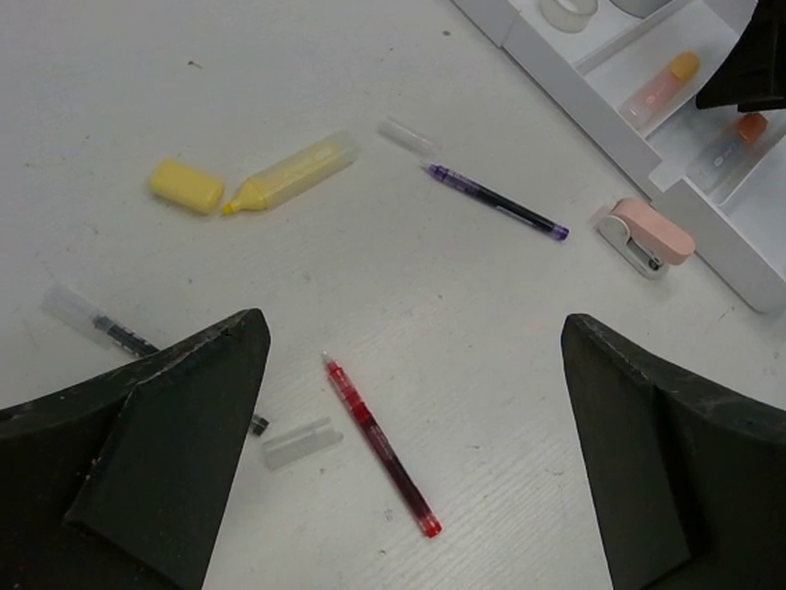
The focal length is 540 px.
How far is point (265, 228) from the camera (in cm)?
35.3
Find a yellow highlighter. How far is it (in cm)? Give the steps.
Location: (308, 167)
Edges: (223, 212), (356, 143)
Apparent span = √((356 - 223)² + (212 - 143)²) = 150 px
True span ≈ 10.3 cm
Depth = focal length · true span / apparent span = 540 · 10.3 / 150 = 37.1 cm
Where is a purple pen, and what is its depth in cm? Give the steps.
Location: (452, 178)
Edges: (427, 166), (567, 236)
Apparent span = √((567 - 427)² + (236 - 166)²) = 157 px
True span ≈ 11.7 cm
Depth = focal length · true span / apparent span = 540 · 11.7 / 157 = 40.2 cm
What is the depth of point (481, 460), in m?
0.33
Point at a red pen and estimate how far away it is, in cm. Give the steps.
Location: (431, 527)
Edges: (323, 353), (436, 535)
Apparent span = √((436 - 323)² + (535 - 353)²) = 214 px
True span ≈ 12.3 cm
Depth = focal length · true span / apparent span = 540 · 12.3 / 214 = 31.0 cm
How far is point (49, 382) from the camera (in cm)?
28.8
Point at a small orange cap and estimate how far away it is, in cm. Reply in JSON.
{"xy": [750, 126], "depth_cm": 49.3}
